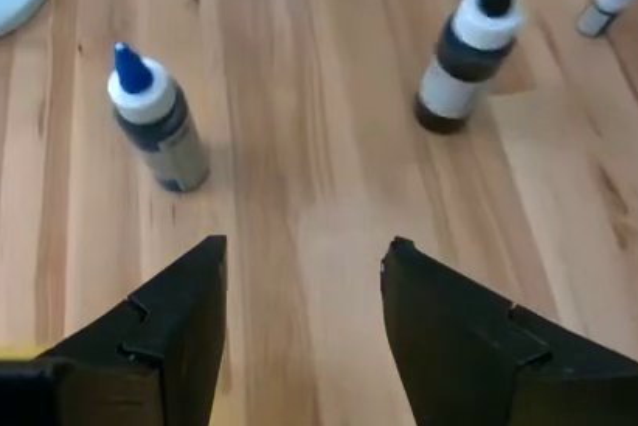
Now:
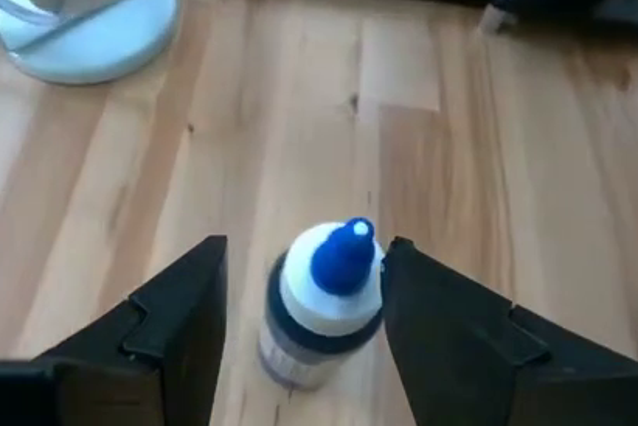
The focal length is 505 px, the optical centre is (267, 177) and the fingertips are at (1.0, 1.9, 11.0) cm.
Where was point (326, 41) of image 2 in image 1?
out of view
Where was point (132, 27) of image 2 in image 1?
out of view
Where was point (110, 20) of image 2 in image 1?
out of view
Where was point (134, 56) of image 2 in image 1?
[25, 8]
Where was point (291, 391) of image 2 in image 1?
[180, 194]
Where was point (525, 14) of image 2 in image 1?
out of view
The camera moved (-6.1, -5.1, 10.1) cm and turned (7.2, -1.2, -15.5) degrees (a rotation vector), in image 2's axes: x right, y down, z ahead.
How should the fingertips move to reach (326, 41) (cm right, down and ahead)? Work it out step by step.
In image 1: out of view, so can't triangulate
Depth ≈ 29.8 cm
Right of the camera = (x - centre x) × depth / focal length = (326 - 267) × 29.8 / 505 = 3.5 cm
Down from the camera = (y - centre y) × depth / focal length = (41 - 177) × 29.8 / 505 = -8.0 cm
Offset = (right, down, depth) - fingertips = (3.5, -8.0, 29.8) - (1.0, 1.9, 11.0) = (2.5, -9.9, 18.8) cm
Between the fingers? no
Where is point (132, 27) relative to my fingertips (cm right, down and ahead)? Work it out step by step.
In image 1: out of view, so can't triangulate
Depth ≈ 28.1 cm
Right of the camera = (x - centre x) × depth / focal length = (132 - 267) × 28.1 / 505 = -7.5 cm
Down from the camera = (y - centre y) × depth / focal length = (27 - 177) × 28.1 / 505 = -8.3 cm
Offset = (right, down, depth) - fingertips = (-7.5, -8.3, 28.1) - (1.0, 1.9, 11.0) = (-8.5, -10.2, 17.1) cm
Between the fingers? no
